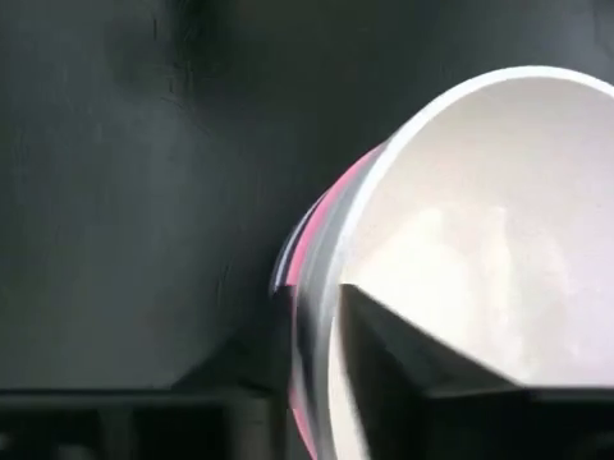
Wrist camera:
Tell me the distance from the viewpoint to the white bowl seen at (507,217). about 17.3 cm
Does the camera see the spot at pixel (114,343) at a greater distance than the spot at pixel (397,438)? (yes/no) yes
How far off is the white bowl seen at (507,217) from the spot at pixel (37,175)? about 27.0 cm
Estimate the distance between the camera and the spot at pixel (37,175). about 25.5 cm
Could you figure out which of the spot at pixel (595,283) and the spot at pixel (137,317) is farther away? the spot at pixel (137,317)
